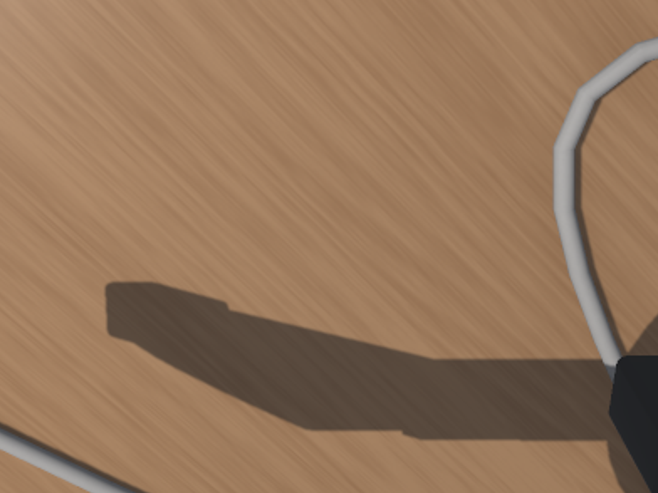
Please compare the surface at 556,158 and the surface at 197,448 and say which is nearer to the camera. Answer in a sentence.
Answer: Checking the surface at 556,158 against the surface at 197,448, the one with less depth is the surface at 556,158.
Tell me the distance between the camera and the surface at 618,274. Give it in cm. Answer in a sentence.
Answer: From where the picture was taken, the surface at 618,274 is about 18.4 cm away.
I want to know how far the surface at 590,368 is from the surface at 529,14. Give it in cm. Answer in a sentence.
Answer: The direct distance between the surface at 590,368 and the surface at 529,14 works out to 7.5 cm.
